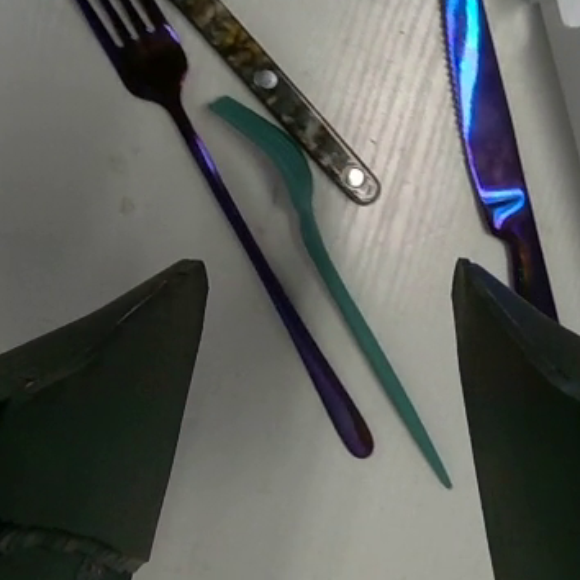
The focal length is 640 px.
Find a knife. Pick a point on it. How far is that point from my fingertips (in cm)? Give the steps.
Where the fingertips would meet: at (327, 276), depth ≈ 14.9 cm
Knife: at (482, 113), depth ≈ 24.1 cm
Ahead = object depth - fingertip depth = 24.1 - 14.9 = 9.2 cm
Right of the fingertips ≈ 5.4 cm
Down from the fingertips ≈ -5.1 cm
Distance = √(ahead² + right² + down²) = √(9.2² + 5.4² + (-5.1)²) = 11.8 cm
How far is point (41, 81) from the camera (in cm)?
21.7
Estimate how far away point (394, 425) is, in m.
0.255
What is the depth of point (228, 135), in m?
0.230
